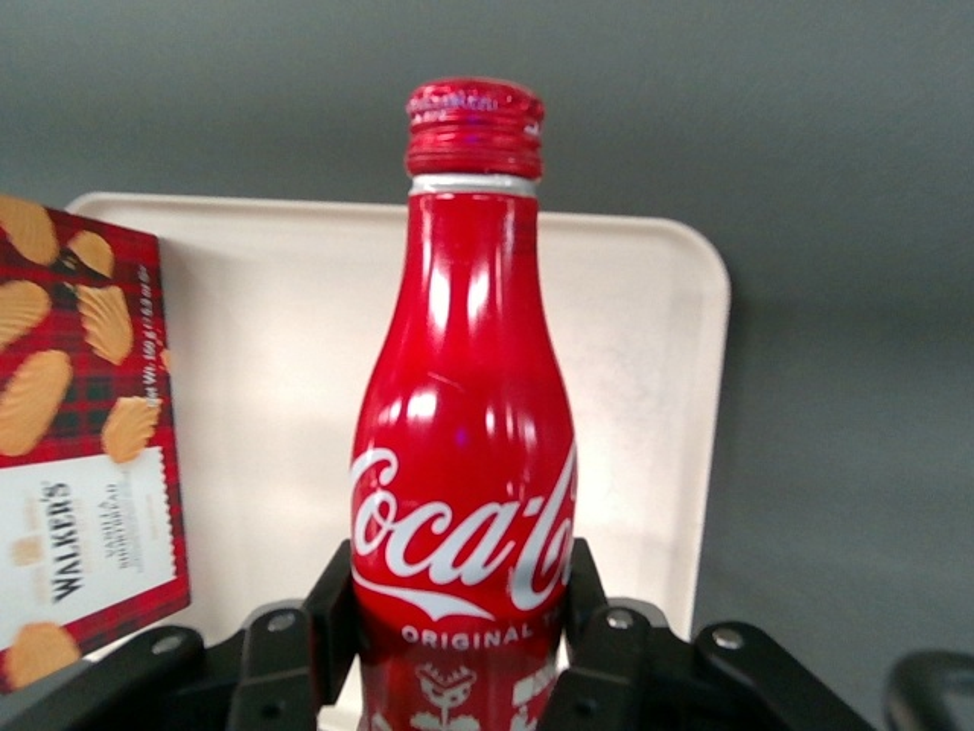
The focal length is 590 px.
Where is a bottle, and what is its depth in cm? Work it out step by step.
Position in the image: (466, 442)
Endpoints: (362, 405), (568, 405)
Size in the image = 568 − 362 = 206 px
Real size ≈ 4.1 cm
Depth = focal length × real size ÷ size in the image = 590 × 4.1 ÷ 206 = 11.7 cm
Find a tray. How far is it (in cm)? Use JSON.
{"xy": [639, 398], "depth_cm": 27.2}
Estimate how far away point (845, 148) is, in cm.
25.6
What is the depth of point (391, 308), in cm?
30.2
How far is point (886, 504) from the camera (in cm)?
24.9
